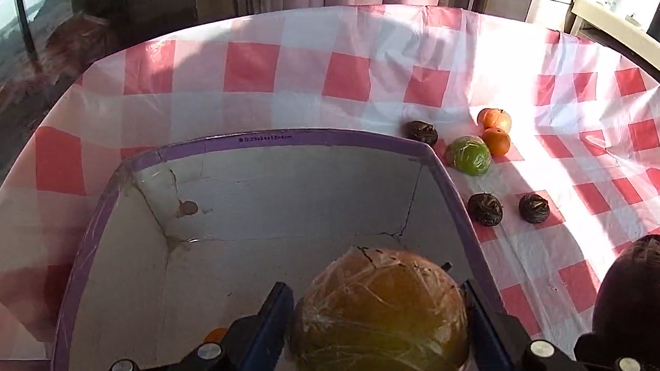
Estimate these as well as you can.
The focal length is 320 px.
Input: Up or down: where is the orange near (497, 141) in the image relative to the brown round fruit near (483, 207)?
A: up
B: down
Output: A
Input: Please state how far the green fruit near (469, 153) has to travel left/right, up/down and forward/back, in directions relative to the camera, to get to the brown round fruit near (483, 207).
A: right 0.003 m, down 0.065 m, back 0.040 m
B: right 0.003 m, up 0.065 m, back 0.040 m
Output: A
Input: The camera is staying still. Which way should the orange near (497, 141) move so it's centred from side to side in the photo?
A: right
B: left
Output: B
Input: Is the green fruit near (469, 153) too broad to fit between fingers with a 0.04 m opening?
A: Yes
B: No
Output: A
